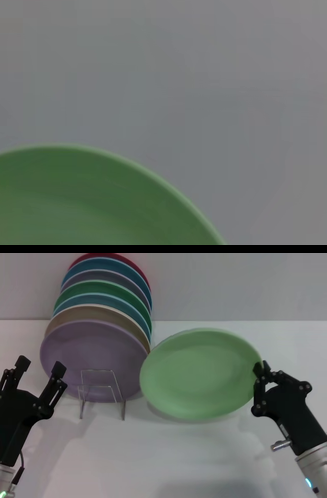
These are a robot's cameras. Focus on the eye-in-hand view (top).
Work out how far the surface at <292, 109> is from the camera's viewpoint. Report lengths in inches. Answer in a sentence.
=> The surface at <292, 109> lies at roughly 18.8 in from the camera.
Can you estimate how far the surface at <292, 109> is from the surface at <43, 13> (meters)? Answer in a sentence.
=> From the surface at <43, 13> to the surface at <292, 109> it is 0.298 m.
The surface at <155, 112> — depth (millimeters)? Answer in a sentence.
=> The surface at <155, 112> lies at roughly 518 mm from the camera.
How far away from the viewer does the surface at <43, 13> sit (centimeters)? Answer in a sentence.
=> The camera is separated from the surface at <43, 13> by 58.0 cm.
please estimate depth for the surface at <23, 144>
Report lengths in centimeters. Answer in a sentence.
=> In this image, the depth of the surface at <23, 144> is roughly 55.9 cm.
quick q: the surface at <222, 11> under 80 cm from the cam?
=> Yes.
